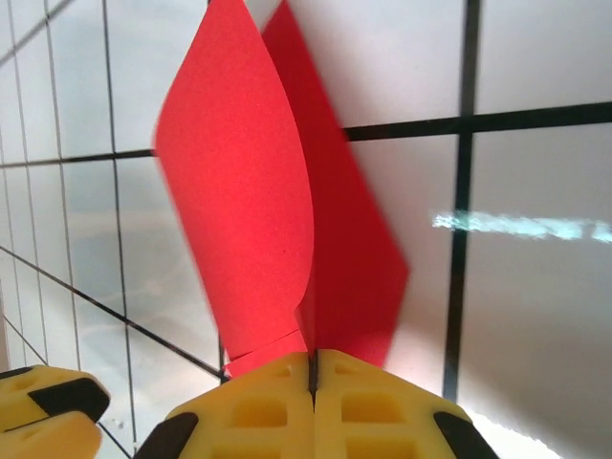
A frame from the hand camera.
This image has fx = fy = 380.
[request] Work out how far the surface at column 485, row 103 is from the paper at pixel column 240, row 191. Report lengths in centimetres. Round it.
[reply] Approximately 8 cm.
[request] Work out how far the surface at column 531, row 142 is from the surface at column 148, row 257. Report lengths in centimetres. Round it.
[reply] Approximately 18 cm.
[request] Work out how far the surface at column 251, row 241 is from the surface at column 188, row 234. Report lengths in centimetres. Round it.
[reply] Approximately 4 cm.
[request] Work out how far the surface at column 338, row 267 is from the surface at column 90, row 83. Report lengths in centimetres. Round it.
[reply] Approximately 21 cm.
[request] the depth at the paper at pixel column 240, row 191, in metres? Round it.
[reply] Approximately 0.13 m.
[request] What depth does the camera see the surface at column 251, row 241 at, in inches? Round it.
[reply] Approximately 5 in.
